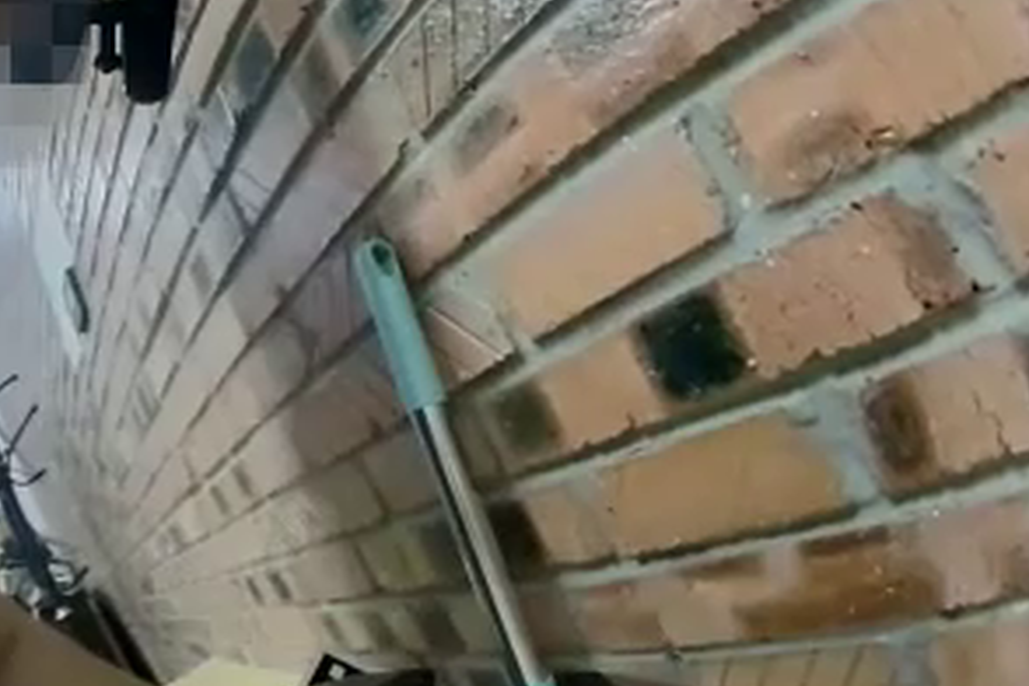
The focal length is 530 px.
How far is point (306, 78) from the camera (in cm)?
28.6
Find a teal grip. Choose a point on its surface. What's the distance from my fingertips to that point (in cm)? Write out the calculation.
Where the fingertips would meet: pixel (464, 662), depth ≈ 10.7 cm
Teal grip: pixel (376, 264), depth ≈ 28.9 cm
Ahead = object depth - fingertip depth = 28.9 - 10.7 = 18.2 cm
Right of the fingertips ≈ -6.1 cm
Down from the fingertips ≈ -13.8 cm
Straight-line distance = sqrt(ahead^2 + right^2 + down^2) = sqrt(18.2^2 + (-6.1)^2 + (-13.8)^2) = 23.6 cm
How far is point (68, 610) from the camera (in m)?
1.160
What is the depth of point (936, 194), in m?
0.140
